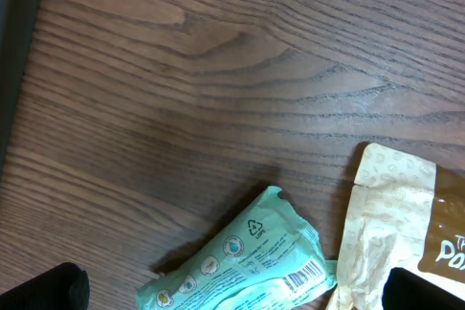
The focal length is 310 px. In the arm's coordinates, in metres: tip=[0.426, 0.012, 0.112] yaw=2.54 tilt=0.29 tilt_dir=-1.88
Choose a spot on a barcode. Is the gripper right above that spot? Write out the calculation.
Barcode: pixel (310, 273)
Spot straight below the gripper: (244, 191)
Offset right in the image ≈ 0.043 m
Offset up in the image ≈ -0.047 m
Image right, in the arm's axes = (cos(yaw), sin(yaw)) = (cos(2.54), sin(2.54)) = (-0.824, 0.566)
Image up, in the arm's axes = (-sin(yaw), cos(yaw)) = (-0.566, -0.824)
Move = offset right × image right + offset up × image up = 0.043 × (-0.824, 0.566) + (-0.047) × (-0.566, -0.824) = (-0.009, 0.063) m
Goal = tip + move = (0.426, 0.012) + (-0.009, 0.063) = (0.417, 0.075) m
Length of the move = √((-0.009)² + 0.063²) = 0.064 m
Lined up (within 0.02 m)? 0.064 ≥ 0.02, so no
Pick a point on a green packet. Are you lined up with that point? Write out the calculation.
Green packet: pixel (259, 272)
Spot straight below the gripper: (244, 191)
Offset right in the image ≈ 0.011 m
Offset up in the image ≈ -0.047 m
Image right, in the arm's axes = (cos(yaw), sin(yaw)) = (cos(2.54), sin(2.54)) = (-0.824, 0.566)
Image up, in the arm's axes = (-sin(yaw), cos(yaw)) = (-0.566, -0.824)
Move = offset right × image right + offset up × image up = 0.011 × (-0.824, 0.566) + (-0.047) × (-0.566, -0.824) = (0.018, 0.045) m
Goal = tip + move = (0.426, 0.012) + (0.018, 0.045) = (0.444, 0.057) m
Length of the move = √(0.018² + 0.045²) = 0.048 m
Lined up (within 0.02 m)? 0.048 ≥ 0.02, so no
